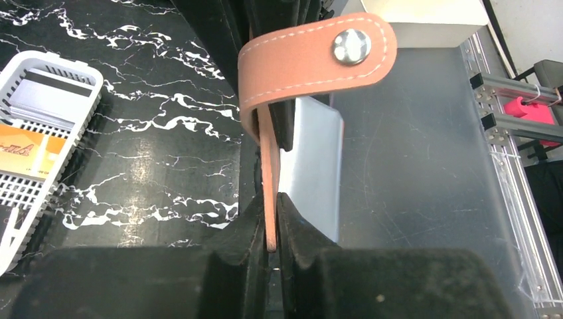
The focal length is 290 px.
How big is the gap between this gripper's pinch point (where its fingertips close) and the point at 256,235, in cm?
6.1

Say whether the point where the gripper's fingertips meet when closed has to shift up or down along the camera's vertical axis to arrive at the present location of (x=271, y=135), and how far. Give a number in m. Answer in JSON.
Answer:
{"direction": "up", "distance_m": 0.029}

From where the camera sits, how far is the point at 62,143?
0.355 m

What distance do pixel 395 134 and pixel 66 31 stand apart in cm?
58.1

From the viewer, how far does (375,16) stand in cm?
7.5

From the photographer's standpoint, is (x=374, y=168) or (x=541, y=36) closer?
(x=374, y=168)

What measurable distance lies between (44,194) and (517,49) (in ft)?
9.605

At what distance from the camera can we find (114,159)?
390 millimetres

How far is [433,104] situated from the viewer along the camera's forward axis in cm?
61.4

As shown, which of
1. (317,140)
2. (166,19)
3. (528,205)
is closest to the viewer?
(317,140)

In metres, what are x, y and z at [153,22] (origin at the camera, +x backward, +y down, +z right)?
(-0.482, -0.236, -0.209)

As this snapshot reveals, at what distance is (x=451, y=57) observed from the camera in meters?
0.690

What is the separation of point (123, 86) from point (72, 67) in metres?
0.067

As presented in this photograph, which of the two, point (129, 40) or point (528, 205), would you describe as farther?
point (528, 205)

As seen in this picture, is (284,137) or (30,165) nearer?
(284,137)

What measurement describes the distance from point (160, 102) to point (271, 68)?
1.317ft

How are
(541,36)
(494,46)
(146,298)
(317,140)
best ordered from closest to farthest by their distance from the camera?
(146,298), (317,140), (541,36), (494,46)

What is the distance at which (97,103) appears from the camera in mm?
391

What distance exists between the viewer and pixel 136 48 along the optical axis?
457 mm

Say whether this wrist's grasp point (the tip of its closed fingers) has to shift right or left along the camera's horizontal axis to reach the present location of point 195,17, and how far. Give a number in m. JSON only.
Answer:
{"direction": "left", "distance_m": 0.025}

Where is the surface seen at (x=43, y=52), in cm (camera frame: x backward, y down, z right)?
(-37.2, -14.4, -30.6)

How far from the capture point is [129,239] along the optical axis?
1.186ft

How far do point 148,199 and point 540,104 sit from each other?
3.073ft

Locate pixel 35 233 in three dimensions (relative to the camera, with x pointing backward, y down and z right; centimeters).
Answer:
(-33.5, 8.4, -28.5)

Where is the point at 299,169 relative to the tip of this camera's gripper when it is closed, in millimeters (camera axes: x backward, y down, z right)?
(-35, -13, 17)

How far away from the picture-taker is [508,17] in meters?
2.249

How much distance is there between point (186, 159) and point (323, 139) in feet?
0.903
